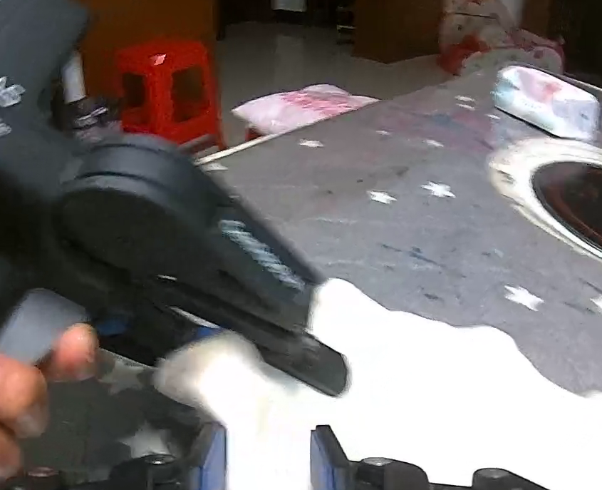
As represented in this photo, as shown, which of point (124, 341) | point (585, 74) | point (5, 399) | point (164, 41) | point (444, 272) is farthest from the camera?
point (585, 74)

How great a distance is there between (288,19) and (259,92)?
7.461ft

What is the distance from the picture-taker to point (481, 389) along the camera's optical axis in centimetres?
22.8

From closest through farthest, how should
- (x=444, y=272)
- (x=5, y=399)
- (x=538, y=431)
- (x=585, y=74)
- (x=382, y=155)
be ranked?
(x=5, y=399), (x=538, y=431), (x=444, y=272), (x=382, y=155), (x=585, y=74)

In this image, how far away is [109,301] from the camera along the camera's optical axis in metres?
0.142

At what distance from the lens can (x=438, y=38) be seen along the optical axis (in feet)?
13.058

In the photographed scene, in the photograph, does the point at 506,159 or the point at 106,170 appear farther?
the point at 506,159

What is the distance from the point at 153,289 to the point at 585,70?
16.071 ft

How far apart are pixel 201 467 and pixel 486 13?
4342mm

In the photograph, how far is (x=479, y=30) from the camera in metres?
3.679

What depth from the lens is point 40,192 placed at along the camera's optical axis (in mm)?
117

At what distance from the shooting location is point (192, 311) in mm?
149

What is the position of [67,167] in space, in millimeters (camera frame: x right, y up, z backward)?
(-58, 21, -124)

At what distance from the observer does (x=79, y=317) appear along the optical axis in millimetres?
140

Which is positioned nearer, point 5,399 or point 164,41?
point 5,399

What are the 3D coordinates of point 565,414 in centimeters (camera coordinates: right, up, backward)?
(12.8, -7.7, -22.1)

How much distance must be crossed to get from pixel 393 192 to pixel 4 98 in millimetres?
355

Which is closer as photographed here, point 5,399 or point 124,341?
point 5,399

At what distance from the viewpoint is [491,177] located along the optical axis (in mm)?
481

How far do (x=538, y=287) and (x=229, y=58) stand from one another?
11.837 ft

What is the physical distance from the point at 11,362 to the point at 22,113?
0.063 m

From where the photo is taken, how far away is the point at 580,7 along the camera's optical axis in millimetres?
3794

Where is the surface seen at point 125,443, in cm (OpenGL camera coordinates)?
(-7.9, -8.8, -21.7)
